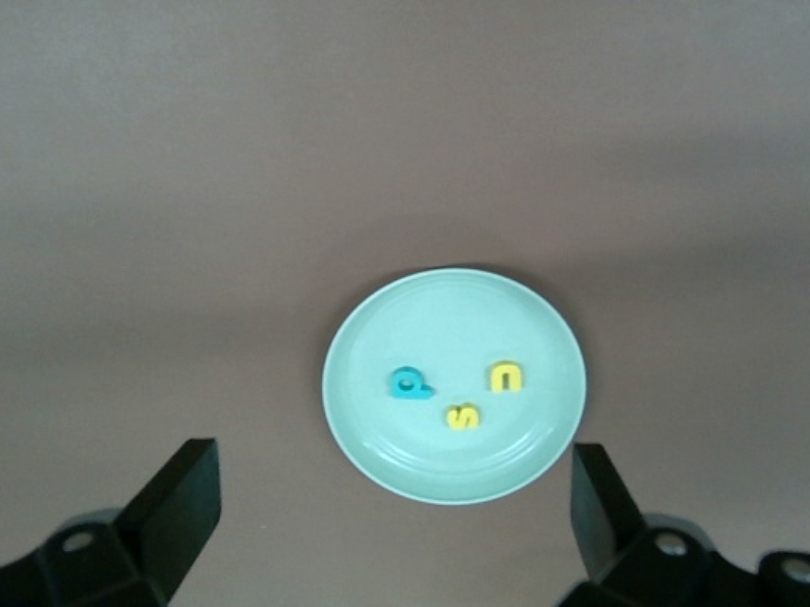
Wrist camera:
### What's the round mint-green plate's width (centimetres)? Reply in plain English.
From the image, the width of the round mint-green plate is estimated at 19.8 centimetres.

